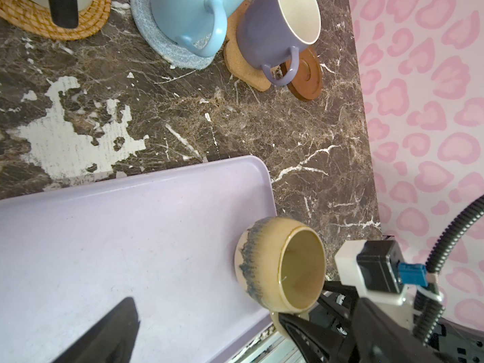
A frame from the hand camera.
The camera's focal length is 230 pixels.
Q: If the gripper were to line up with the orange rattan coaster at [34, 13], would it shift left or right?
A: left
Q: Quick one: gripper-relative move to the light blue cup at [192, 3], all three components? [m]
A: left by 0.043, up by 0.129 and forward by 0.190
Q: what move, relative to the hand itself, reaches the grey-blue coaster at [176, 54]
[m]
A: left by 0.076, up by 0.092 and forward by 0.244
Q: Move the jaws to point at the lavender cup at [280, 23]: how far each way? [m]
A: right by 0.048 and up by 0.123
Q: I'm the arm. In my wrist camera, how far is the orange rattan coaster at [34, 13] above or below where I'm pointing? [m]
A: up by 0.120
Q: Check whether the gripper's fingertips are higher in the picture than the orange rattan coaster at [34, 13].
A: no
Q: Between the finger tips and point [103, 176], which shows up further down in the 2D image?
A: the finger tips
